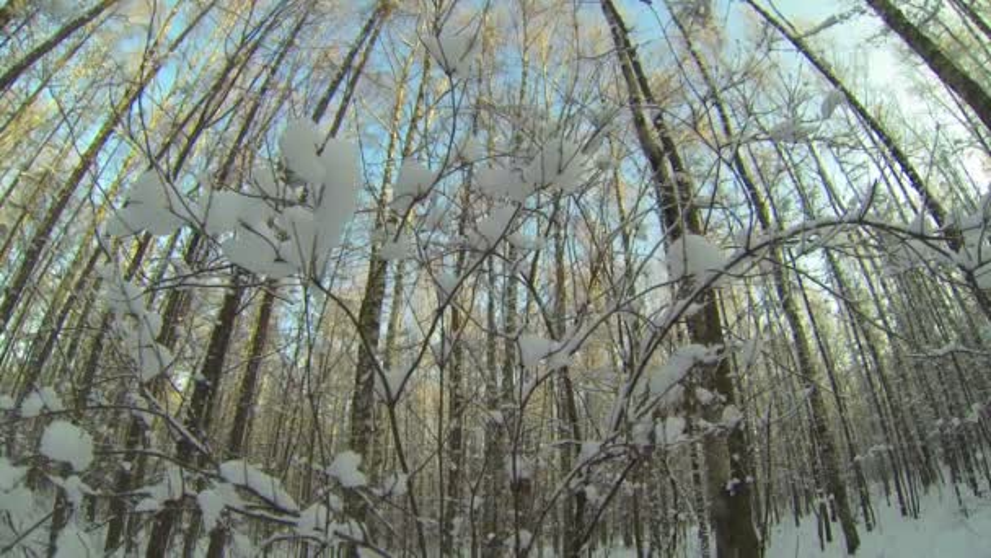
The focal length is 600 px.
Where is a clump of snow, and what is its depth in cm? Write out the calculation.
Pixel: (256, 483)
Edges: (220, 464), (297, 506)
Size in the image = √((297 - 220)² + (506 - 464)²) = 88 px
True size ≈ 15.0 cm
Distance from the camera = focal length · true size / size in the image = 600 · 15.0 / 88 = 102.3 cm
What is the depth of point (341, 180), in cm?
79.9
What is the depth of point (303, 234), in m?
0.818
